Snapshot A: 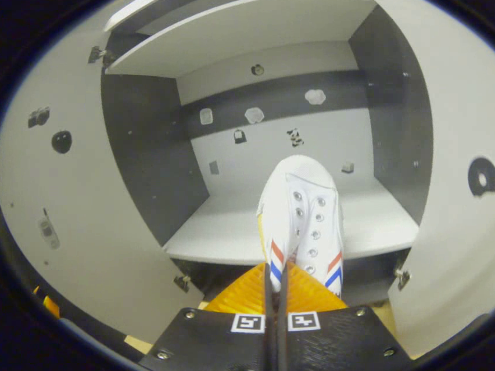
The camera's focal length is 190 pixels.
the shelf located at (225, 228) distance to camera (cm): 39.0
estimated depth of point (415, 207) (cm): 21.0
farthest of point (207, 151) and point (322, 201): point (207, 151)
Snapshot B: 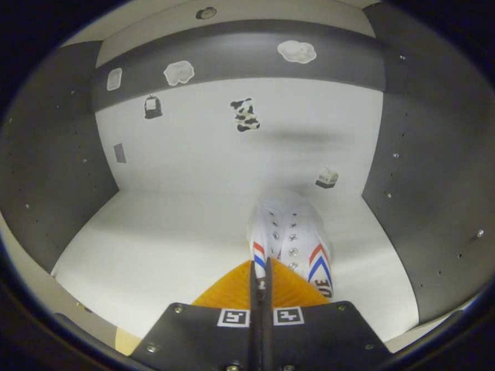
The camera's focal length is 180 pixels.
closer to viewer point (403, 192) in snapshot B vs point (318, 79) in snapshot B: point (403, 192) in snapshot B
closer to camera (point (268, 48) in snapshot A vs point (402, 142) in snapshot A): point (402, 142) in snapshot A
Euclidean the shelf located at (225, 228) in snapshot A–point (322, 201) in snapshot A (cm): 27.7
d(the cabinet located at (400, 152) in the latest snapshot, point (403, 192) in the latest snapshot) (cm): 5.8
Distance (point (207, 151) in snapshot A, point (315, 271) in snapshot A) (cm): 48.7
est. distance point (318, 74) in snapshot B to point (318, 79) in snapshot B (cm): 0.8
